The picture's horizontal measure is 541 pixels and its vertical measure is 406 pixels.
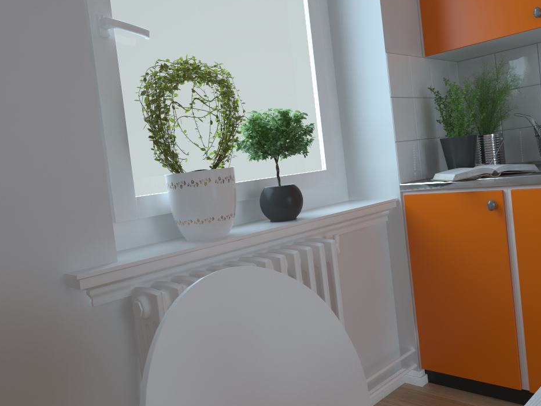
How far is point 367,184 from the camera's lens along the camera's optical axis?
2281mm

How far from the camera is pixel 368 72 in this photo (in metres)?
2.20

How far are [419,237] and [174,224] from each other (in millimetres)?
1044

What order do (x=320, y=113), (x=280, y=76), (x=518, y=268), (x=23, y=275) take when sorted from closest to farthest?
(x=23, y=275) → (x=518, y=268) → (x=280, y=76) → (x=320, y=113)

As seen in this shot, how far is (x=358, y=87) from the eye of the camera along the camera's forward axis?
2.25 m

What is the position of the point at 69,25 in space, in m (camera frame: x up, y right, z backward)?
(0.44, -0.50, -1.25)

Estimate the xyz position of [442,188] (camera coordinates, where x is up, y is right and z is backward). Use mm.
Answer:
(56, 677, -2042)

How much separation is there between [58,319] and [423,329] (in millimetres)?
1527

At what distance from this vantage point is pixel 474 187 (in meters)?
1.95

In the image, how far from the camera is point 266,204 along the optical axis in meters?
1.78

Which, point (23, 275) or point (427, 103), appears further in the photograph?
point (427, 103)

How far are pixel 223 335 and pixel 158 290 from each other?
739mm

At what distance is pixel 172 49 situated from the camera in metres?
1.67

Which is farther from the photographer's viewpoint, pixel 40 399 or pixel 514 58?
pixel 514 58

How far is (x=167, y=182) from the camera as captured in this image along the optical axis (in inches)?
60.5

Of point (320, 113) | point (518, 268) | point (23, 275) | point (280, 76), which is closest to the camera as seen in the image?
point (23, 275)

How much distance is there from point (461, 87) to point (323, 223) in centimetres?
110

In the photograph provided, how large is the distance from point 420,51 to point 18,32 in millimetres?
1760

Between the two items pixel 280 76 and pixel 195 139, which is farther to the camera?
pixel 280 76

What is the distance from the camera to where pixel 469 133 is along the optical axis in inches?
87.4

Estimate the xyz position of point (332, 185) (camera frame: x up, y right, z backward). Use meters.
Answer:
(0.08, 0.28, -2.28)

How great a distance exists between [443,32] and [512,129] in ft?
1.96

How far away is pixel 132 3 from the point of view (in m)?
1.57
